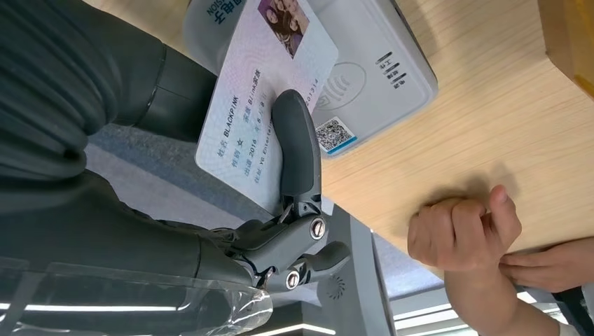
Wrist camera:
[request] What's the distance to the grey-white card reader located at [382, 73] from the camera position (cm)?
[reply] 15.3 centimeters.
[request] Which is the closer of the two, the point at [386, 219] or the point at [416, 158]?
[reply] The point at [416, 158].
[request] Identify whichever of the point at [482, 146] and the point at [548, 176] lies farther from the camera.
[reply] The point at [548, 176].
[request] Give me the depth of the point at [358, 192]. I need it in cm.
[reply] 29.2 centimeters.
[request] How far are the grey-white card reader located at [382, 73] and the point at [482, 241] from each other (cm)?
[reply] 21.4 centimeters.
